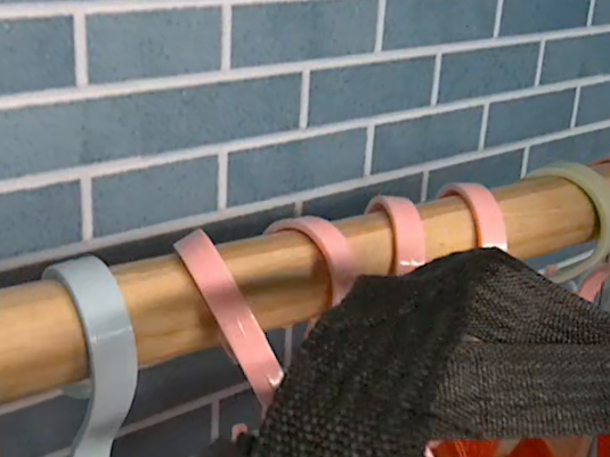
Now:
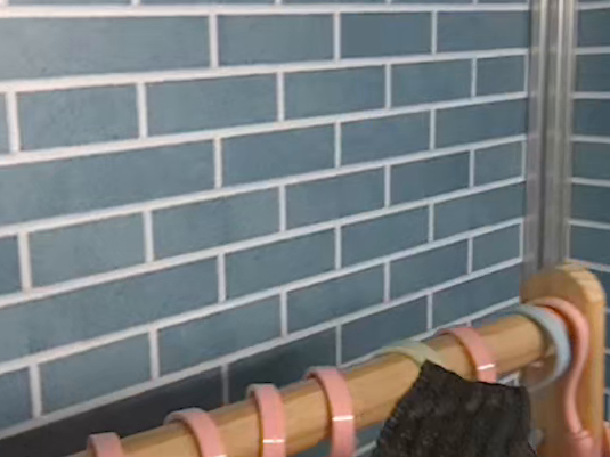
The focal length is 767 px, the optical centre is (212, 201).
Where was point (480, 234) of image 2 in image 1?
[589, 84]
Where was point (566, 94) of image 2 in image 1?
out of view
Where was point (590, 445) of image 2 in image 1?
out of view
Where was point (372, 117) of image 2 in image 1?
out of view
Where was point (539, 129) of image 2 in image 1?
out of view
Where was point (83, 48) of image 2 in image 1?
out of view
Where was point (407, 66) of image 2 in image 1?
out of view
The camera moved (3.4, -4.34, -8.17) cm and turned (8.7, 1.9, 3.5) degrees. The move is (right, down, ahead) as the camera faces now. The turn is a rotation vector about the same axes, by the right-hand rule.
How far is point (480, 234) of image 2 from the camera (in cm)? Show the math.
Match in image 1: (589, 84)
Lens distortion: small, but non-square pixels can throw off triangulation
Depth by eye ≈ 77.0 cm
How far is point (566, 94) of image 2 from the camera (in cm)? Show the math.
Match in image 1: out of view, so can't triangulate
Depth by eye ≈ 77.9 cm
